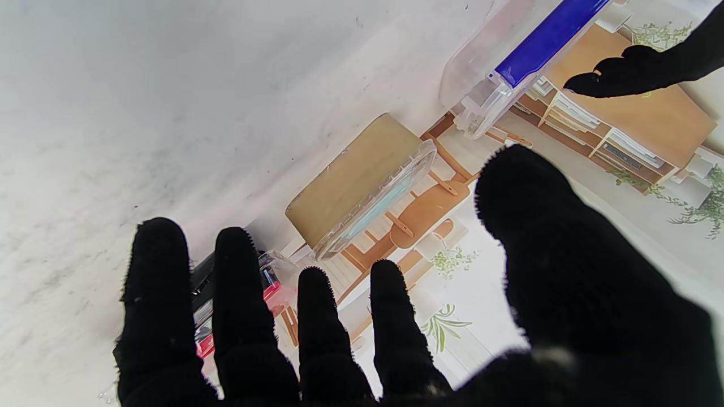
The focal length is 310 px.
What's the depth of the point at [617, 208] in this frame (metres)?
0.558 m.

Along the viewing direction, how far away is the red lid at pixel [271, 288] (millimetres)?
253 mm.

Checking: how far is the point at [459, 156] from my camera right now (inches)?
24.6 in.

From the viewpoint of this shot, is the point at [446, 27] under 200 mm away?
No.

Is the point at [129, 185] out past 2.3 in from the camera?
Yes.

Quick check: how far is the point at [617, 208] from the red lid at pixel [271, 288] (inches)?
24.9 in.

